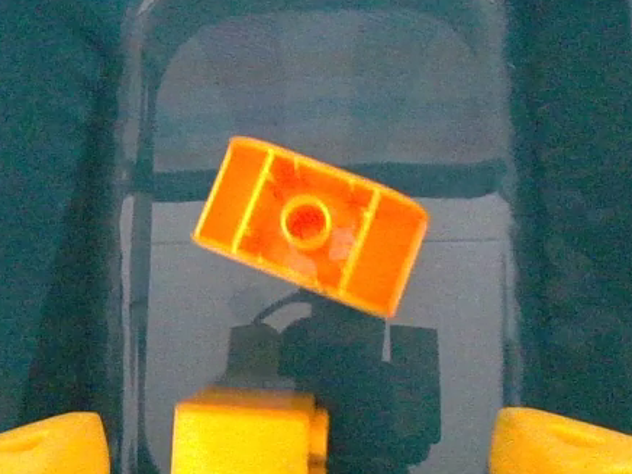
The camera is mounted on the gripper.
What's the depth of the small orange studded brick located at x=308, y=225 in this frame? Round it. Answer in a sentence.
The range from the camera to the small orange studded brick located at x=308, y=225 is 15 centimetres.
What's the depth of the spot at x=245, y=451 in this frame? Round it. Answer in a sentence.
The range from the camera to the spot at x=245, y=451 is 16 centimetres.
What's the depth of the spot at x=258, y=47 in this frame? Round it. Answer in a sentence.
The range from the camera to the spot at x=258, y=47 is 20 centimetres.
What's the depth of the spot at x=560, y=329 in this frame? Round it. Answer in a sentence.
The range from the camera to the spot at x=560, y=329 is 17 centimetres.
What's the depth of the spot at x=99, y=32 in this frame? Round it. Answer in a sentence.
The range from the camera to the spot at x=99, y=32 is 19 centimetres.
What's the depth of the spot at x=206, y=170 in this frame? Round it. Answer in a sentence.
The range from the camera to the spot at x=206, y=170 is 20 centimetres.
